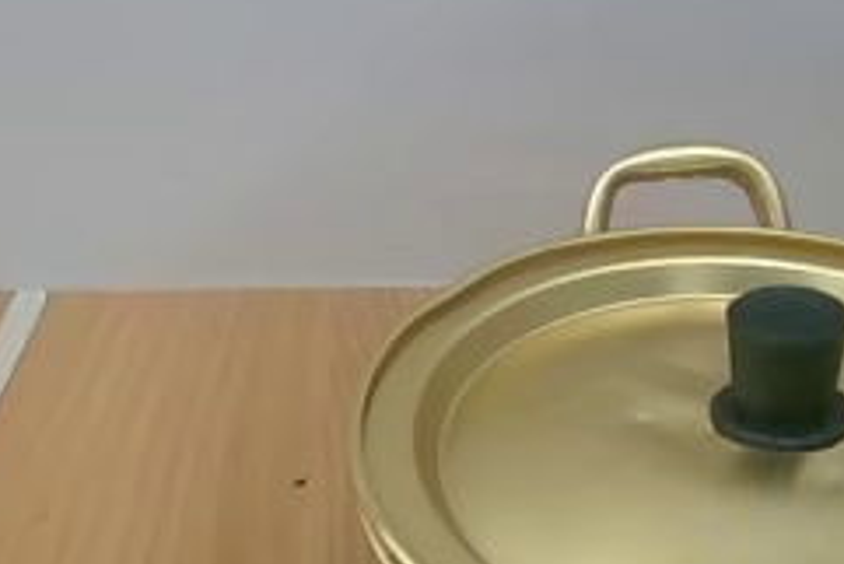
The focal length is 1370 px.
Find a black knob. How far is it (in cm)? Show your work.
Position in the image: (782, 404)
Edges: (782, 285), (782, 450)
Size in pixels = 450 - 285 = 165 px
Physical size ≈ 3.2 cm
Depth = focal length × physical size / size in pixels = 1370 × 3.2 / 165 = 26.6 cm
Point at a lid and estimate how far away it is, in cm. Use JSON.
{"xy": [719, 481], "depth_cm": 25.5}
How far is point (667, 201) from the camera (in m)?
0.46
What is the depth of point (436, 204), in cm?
46.6
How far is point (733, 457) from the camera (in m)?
0.26
